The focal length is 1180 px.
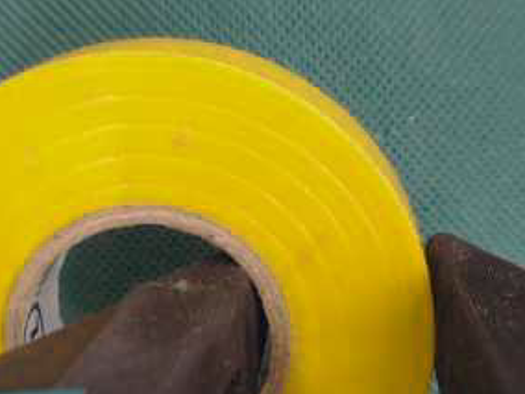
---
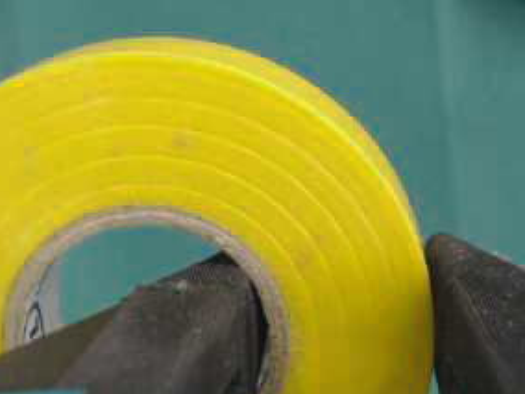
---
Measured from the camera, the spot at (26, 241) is 14.7cm away.
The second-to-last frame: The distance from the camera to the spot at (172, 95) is 13.6cm.
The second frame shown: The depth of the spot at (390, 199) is 14.4cm.
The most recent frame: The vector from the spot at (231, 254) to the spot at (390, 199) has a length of 2.1cm.
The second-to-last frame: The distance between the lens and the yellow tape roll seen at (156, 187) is 14.0cm.
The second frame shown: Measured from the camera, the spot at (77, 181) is 14.4cm away.
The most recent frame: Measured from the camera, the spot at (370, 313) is 14.9cm away.
